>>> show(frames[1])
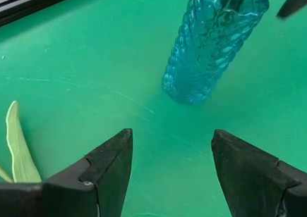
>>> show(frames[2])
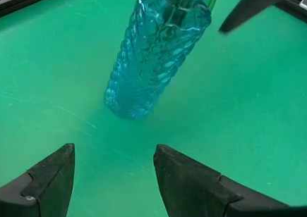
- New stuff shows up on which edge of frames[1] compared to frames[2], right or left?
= left
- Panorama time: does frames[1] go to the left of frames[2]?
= yes
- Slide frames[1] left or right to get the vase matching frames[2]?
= left
